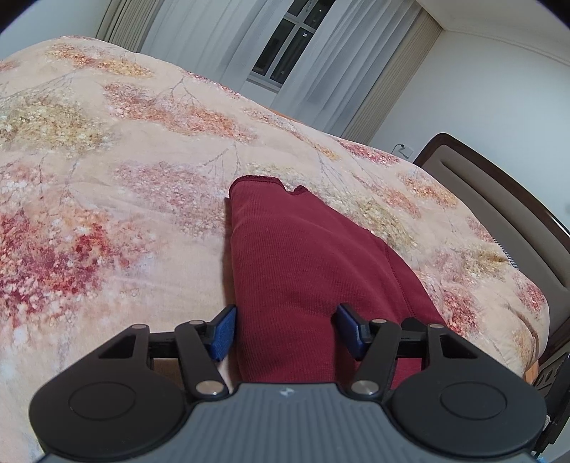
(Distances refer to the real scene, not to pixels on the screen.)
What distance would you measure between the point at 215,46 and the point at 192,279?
8.634 ft

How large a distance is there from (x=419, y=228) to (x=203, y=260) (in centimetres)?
52.9

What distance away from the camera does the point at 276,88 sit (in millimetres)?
2474

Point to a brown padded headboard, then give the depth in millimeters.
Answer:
(499, 213), 1230 millimeters

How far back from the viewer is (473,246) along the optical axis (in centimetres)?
70.8

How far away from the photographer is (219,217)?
0.242 metres

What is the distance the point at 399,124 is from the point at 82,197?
2.937 m

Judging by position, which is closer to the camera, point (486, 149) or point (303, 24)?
point (486, 149)

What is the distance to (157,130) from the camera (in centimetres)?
31.4

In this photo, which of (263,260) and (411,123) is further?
(411,123)

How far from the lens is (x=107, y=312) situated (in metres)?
0.119

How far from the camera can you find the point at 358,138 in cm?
281.3

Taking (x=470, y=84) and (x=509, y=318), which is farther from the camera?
(x=470, y=84)

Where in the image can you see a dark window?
[285,38]

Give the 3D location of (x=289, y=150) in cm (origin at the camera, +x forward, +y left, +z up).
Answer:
(50.7, -0.5, 19.4)

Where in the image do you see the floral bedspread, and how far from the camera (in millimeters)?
(106, 213), 169 millimeters

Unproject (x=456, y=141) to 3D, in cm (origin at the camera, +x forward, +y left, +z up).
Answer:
(166.6, -134.5, 83.7)

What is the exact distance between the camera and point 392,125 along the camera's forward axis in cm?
253.9

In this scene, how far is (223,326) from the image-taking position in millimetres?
113

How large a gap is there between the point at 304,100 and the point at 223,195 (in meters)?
2.650

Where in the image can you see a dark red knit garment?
(299, 263)
